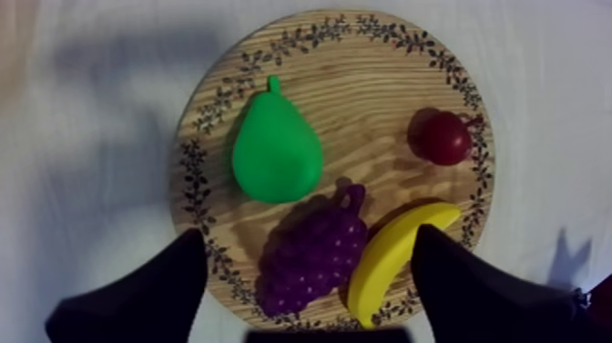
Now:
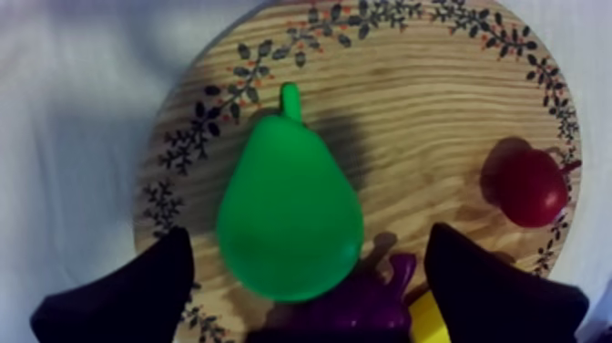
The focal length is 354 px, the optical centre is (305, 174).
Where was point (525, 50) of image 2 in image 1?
[425, 47]
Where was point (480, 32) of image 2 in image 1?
[390, 38]
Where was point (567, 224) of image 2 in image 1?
[491, 175]
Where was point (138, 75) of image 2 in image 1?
[178, 73]
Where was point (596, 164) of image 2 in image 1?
[510, 130]
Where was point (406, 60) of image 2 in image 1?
[343, 60]
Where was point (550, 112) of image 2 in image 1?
[453, 88]
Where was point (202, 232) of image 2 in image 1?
[219, 175]
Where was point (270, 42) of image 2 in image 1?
[261, 51]
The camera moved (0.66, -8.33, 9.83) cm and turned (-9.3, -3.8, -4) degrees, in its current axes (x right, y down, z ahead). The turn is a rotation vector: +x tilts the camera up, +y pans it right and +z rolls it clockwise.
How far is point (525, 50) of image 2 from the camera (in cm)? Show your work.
Same point in image 1: (425, 47)
Lens distortion: too large to triangulate
Estimated depth ≈ 18.5 cm
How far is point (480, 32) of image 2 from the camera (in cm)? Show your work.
Same point in image 1: (390, 38)
Lens distortion: too large to triangulate
Estimated depth ≈ 17.8 cm
